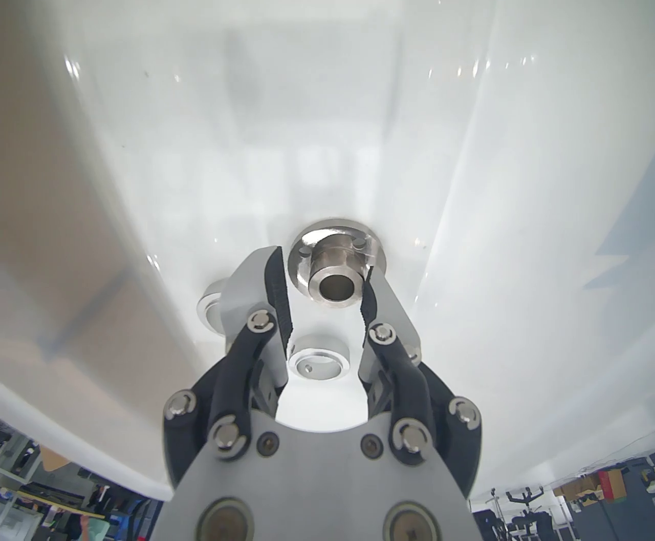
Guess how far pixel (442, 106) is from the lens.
From the lens, pixel (442, 106) is about 0.10 metres away.
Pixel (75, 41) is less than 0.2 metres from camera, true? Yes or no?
Yes
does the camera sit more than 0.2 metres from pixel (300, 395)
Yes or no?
Yes
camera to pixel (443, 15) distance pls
The image puts pixel (443, 15) at a depth of 0.08 metres.
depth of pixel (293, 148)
The z-distance from the camera to pixel (293, 148) is 0.11 metres.
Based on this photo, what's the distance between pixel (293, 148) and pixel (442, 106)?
The segment joining pixel (293, 148) and pixel (442, 106) has a length of 0.07 metres.
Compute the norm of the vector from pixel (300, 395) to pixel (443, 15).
The straight-line distance between pixel (300, 395) and pixel (443, 15) is 0.28 metres.
